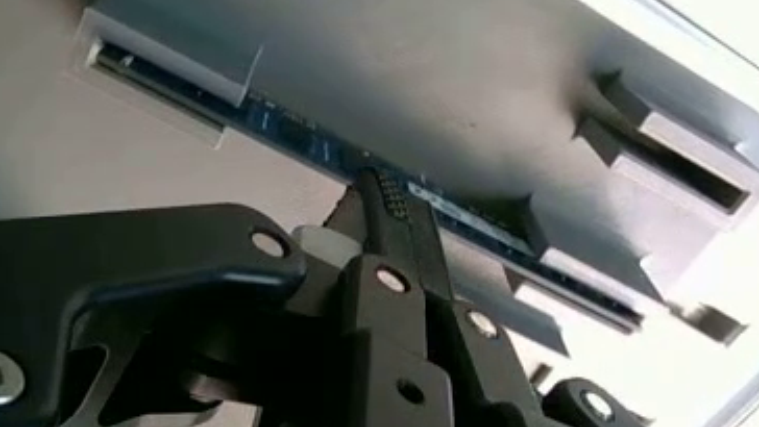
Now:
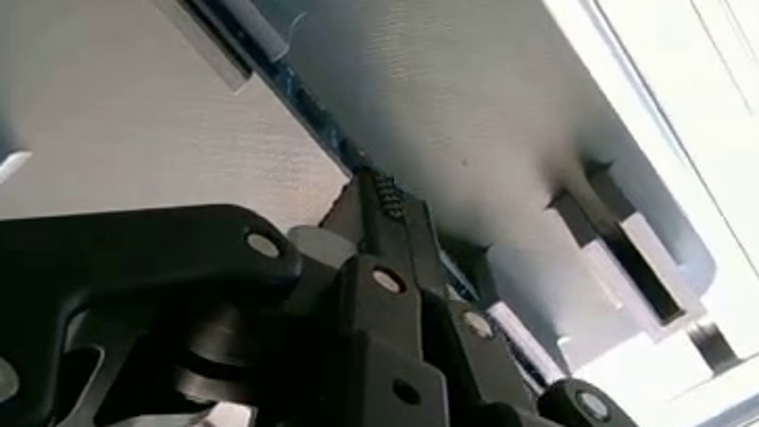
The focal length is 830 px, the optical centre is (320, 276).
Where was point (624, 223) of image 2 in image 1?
[643, 127]
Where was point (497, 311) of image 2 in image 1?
[550, 258]
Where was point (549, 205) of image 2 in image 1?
[575, 134]
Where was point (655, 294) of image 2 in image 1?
[712, 185]
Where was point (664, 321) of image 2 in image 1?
[730, 210]
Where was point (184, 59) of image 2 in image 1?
[175, 129]
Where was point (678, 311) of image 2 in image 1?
[742, 194]
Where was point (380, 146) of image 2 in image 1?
[382, 136]
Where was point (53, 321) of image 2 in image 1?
on the gripper
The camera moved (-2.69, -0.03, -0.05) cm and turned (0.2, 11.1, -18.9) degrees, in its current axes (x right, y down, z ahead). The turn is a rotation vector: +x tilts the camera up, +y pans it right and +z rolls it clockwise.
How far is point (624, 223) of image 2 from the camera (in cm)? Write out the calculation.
In image 1: (643, 127)
Lens distortion: small
With the camera's turn undone = (643, 127) rotated by (-0.2, -11.1, 18.9) degrees = (499, 219)
Parallax in x = 499 - 624 = -125 px
Pixels from centre = 499 - 320 = 179 px
Depth = (focal length * move right - pixels from centre * move ahead) / parallax = (830 * (-2.69) - 179 * (-0.05)) / (-125) = (-2232.7 - (-8.95)) / (-125) = -2223.75 / (-125) = 17.8 cm
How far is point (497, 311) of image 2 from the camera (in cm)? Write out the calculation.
In image 1: (550, 258)
Lens distortion: small
With the camera's turn undone = (550, 258) rotated by (-0.2, -11.1, 18.9) degrees = (380, 309)
Parallax in x = 380 - 497 = -117 px
Pixels from centre = 380 - 320 = 60 px
Depth = (focal length * move right - pixels from centre * move ahead) / parallax = (830 * (-2.69) - 60 * (-0.05)) / (-117) = (-2232.7 - (-3)) / (-117) = -2229.7 / (-117) = 19.1 cm
